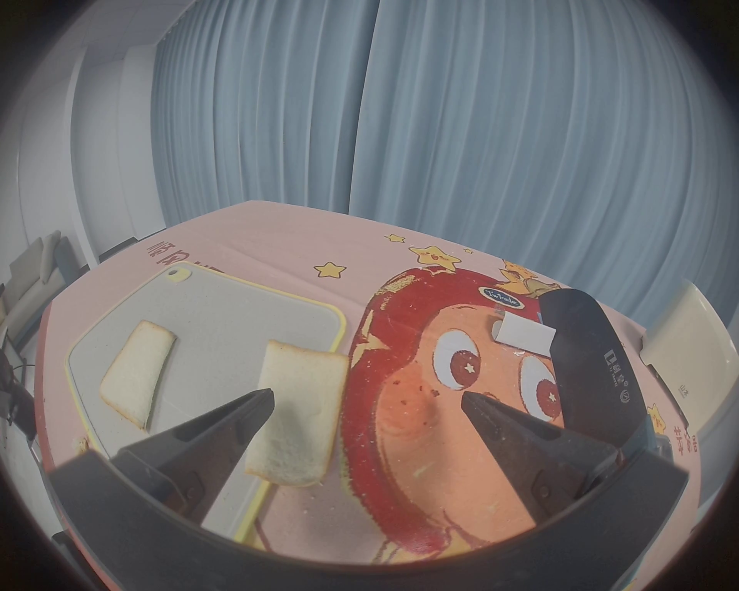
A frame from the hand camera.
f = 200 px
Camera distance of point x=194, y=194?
~1351mm
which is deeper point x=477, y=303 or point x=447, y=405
point x=477, y=303
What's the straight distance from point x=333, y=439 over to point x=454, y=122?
~953mm
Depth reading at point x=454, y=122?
~587mm
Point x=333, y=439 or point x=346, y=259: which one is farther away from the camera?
point x=346, y=259
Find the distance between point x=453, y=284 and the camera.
~243mm
